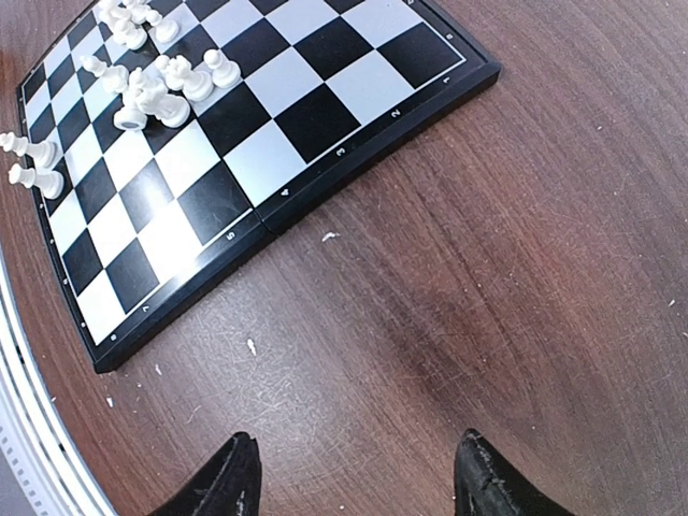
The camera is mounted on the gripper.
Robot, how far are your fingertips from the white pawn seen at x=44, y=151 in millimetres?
265 mm
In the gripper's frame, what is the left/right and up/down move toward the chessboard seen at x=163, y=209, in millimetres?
99 mm to the left, 39 mm up
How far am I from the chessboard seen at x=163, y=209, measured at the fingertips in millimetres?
151 mm
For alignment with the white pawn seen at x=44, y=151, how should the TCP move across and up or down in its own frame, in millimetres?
214 mm to the left, 79 mm up
